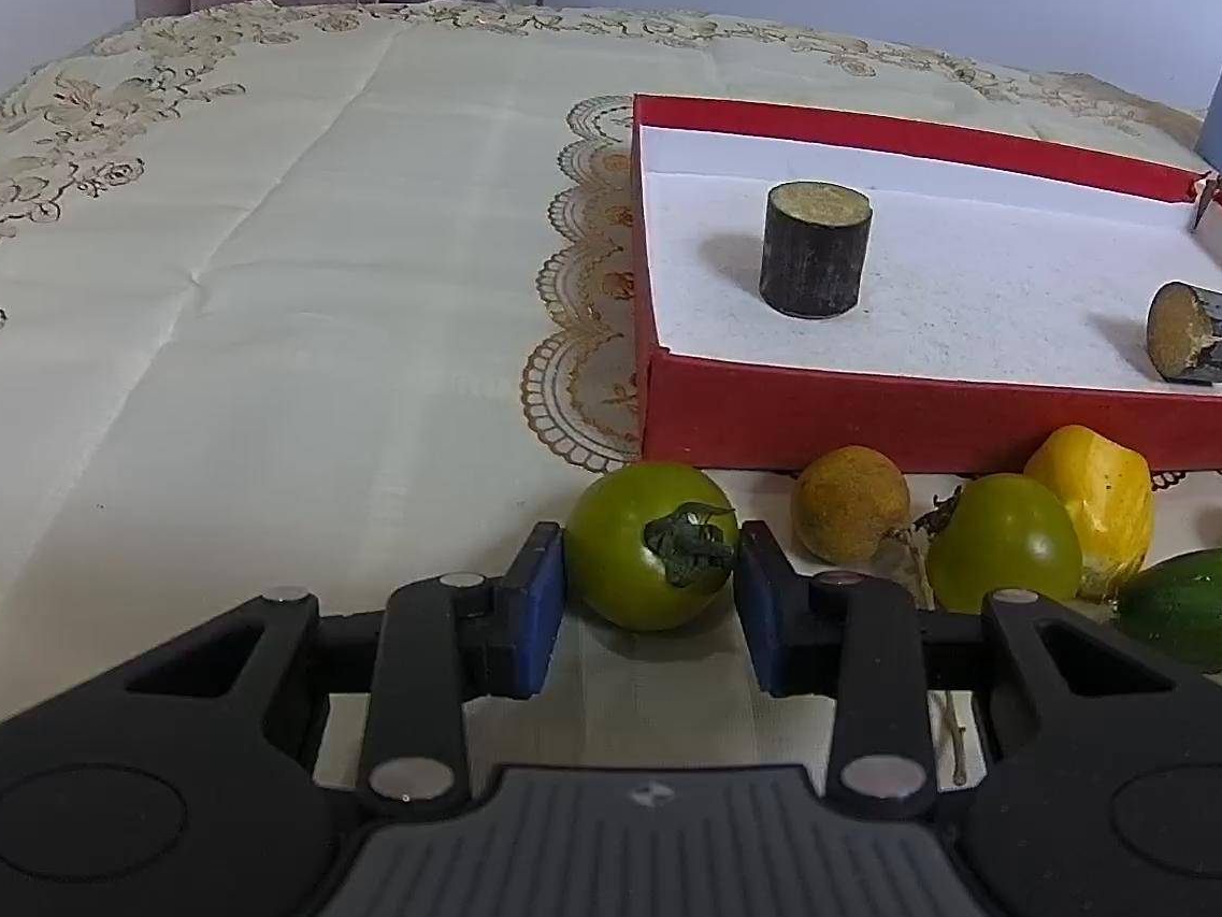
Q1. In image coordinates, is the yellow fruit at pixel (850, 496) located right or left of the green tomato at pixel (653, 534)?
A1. right

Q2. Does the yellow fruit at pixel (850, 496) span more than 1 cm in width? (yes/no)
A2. yes

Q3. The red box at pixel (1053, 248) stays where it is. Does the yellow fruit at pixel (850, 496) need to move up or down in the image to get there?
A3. up

